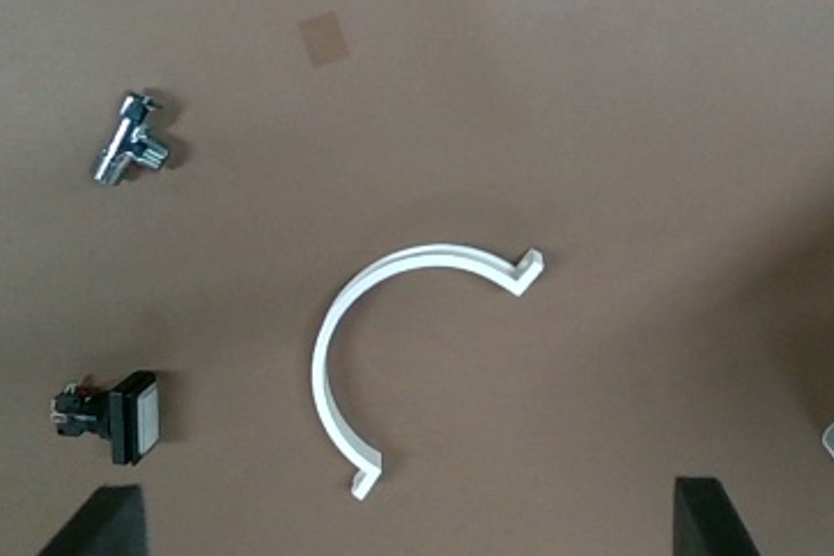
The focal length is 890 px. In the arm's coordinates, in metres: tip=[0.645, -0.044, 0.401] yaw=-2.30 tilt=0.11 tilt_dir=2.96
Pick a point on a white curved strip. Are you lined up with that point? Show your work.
White curved strip: at (513, 276)
Where the gripper would land: (416, 142)
Error right in the picture ≈ 0.059 m
Error up in the picture ≈ -0.085 m
Picture right, in the arm's axes = (cos(yaw), sin(yaw)) = (cos(-2.30), sin(-2.30)) = (-0.666, -0.746)
Picture up, in the arm's axes = (-sin(yaw), cos(yaw)) = (0.746, -0.666)
Move = error right * picture right + error up * picture up = 0.059 * (-0.666, -0.746) + (-0.085) * (0.746, -0.666) = (-0.103, 0.013) m
New position = tip + move = (0.645, -0.044) + (-0.103, 0.013) = (0.542, -0.031) m
Distance to move = sqrt((-0.103)^2 + 0.013^2) = 0.104 m
Lined up (within 0.02 m)? 0.104 >= 0.02, so no
